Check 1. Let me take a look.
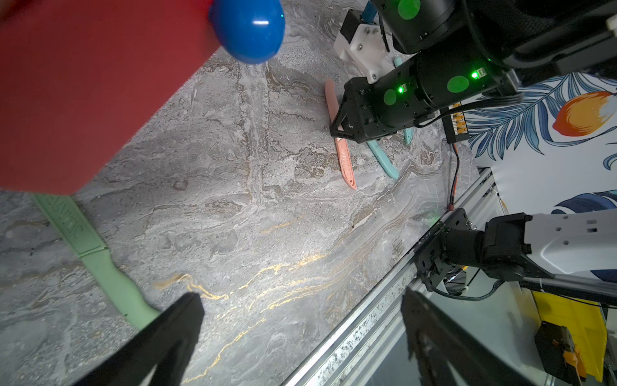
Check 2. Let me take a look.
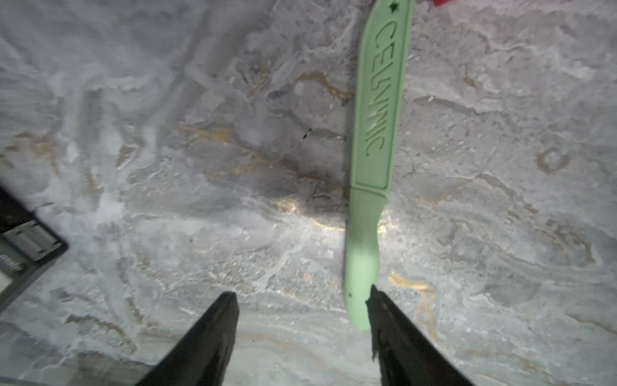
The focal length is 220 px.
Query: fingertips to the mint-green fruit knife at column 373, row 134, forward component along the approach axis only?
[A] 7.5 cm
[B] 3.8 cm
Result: B
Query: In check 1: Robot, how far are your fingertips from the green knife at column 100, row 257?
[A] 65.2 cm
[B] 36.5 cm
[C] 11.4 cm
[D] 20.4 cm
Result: D
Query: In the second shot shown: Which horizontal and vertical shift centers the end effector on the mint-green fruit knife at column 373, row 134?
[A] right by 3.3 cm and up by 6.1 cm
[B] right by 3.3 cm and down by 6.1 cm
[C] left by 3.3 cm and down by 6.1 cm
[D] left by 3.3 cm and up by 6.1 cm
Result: A
